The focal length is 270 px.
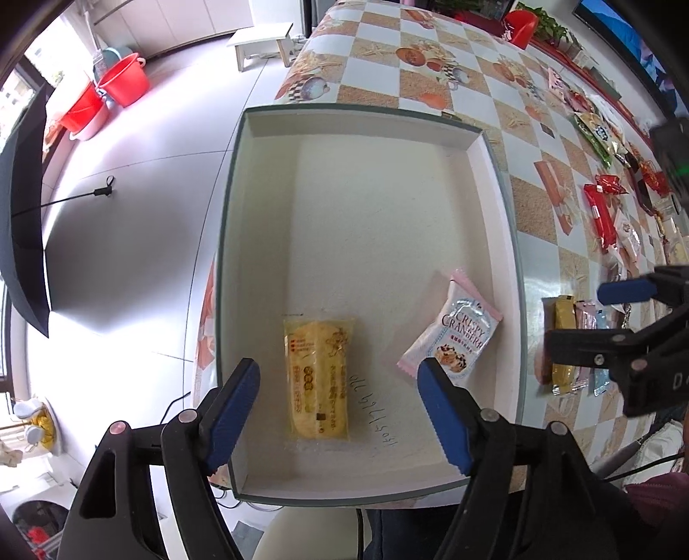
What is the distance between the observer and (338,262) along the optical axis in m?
0.180

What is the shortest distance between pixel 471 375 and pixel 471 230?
0.114 meters

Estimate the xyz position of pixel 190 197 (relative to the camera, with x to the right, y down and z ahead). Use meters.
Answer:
(-0.507, -0.326, 0.763)

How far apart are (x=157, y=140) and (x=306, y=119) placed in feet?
3.598

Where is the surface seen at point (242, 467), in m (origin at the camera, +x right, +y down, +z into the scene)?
(-0.066, 0.120, 0.146)

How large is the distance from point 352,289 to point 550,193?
250mm

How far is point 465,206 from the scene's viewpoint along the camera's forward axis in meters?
0.194

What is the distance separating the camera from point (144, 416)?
66.9 centimetres

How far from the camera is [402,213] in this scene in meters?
0.189

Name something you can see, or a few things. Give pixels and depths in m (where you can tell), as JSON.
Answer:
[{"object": "yellow biscuit pack", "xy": [318, 379], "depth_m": 0.155}, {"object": "pink pack", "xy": [587, 319]}, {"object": "light blue pack", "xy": [602, 379]}, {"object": "open black umbrella", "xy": [22, 216]}, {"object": "long red pack", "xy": [600, 216]}, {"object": "green pack", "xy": [597, 148]}]

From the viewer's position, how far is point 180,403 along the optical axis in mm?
684

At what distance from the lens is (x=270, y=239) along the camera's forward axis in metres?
0.179

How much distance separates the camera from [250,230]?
0.179 meters

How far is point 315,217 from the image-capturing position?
0.184 metres

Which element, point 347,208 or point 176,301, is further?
point 176,301

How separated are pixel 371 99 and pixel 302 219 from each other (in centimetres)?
15.5

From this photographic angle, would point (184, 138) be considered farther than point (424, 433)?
Yes

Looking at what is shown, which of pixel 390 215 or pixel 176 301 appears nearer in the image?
pixel 390 215
